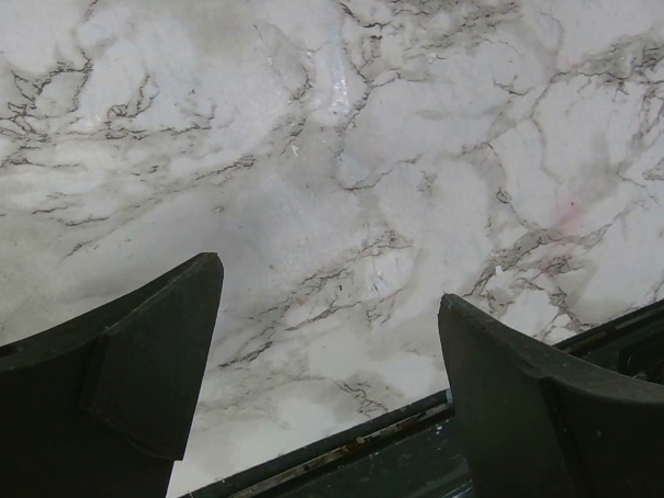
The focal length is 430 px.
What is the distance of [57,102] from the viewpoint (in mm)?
190

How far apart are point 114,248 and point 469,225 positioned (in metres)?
0.209

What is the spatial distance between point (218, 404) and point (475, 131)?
0.226 metres

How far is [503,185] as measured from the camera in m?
0.288

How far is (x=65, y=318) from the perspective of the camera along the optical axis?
0.203 m

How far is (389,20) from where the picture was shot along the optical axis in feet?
0.791

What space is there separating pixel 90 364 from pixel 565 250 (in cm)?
32.6

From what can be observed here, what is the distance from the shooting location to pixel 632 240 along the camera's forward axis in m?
0.347

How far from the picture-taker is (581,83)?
0.301 metres

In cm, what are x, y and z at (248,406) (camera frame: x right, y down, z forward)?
(-4.7, 8.9, 24.3)

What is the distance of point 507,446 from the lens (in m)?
0.089

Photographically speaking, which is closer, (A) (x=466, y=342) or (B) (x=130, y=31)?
(A) (x=466, y=342)

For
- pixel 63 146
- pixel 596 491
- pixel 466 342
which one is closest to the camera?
pixel 596 491

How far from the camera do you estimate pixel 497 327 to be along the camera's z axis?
0.353 feet

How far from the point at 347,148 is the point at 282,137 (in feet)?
0.123

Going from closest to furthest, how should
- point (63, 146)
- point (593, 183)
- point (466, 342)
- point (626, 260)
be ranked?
point (466, 342), point (63, 146), point (593, 183), point (626, 260)

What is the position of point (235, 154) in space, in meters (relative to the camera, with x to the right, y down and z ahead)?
(-0.049, -0.048, 0.221)

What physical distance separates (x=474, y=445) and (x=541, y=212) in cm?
23.8

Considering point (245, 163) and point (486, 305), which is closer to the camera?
point (245, 163)

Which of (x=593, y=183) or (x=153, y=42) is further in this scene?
(x=593, y=183)

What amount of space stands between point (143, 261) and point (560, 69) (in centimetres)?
29.4

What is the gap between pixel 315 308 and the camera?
250mm

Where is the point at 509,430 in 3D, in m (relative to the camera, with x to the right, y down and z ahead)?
(0.037, 0.038, 0.088)
